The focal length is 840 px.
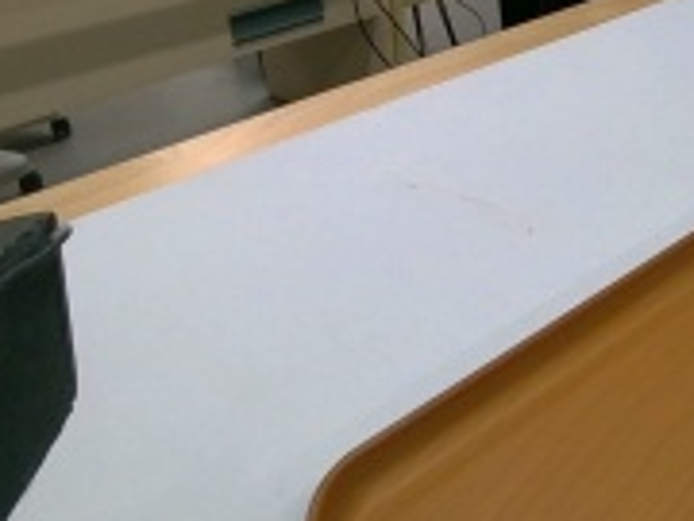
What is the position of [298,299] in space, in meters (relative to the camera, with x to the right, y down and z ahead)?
(-0.018, 0.014, 0.329)

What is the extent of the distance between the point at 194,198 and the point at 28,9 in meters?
1.051

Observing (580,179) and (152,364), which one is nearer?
(152,364)

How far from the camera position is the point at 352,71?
1.828 meters

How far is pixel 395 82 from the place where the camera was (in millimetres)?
572

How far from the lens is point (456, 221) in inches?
14.44

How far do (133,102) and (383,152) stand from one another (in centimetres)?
198.2

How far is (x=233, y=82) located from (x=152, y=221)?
6.593ft

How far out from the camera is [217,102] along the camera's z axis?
2.220 m

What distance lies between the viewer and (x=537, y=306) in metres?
0.306

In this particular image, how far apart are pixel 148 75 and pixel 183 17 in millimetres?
119

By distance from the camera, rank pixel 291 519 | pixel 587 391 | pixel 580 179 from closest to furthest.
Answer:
pixel 291 519
pixel 587 391
pixel 580 179

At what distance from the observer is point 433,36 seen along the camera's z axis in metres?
1.865

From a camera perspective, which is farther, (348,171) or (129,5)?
(129,5)

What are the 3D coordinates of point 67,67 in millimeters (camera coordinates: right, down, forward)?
(-465, -323, 1379)

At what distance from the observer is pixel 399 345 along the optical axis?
0.297m

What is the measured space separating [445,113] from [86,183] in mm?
210

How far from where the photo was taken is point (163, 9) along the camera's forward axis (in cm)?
142.6

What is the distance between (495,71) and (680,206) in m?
0.205

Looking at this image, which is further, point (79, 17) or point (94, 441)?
point (79, 17)

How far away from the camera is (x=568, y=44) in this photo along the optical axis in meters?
0.559

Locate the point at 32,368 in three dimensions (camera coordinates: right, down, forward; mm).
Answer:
(-31, 11, 85)

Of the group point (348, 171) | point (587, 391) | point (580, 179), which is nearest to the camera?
point (587, 391)
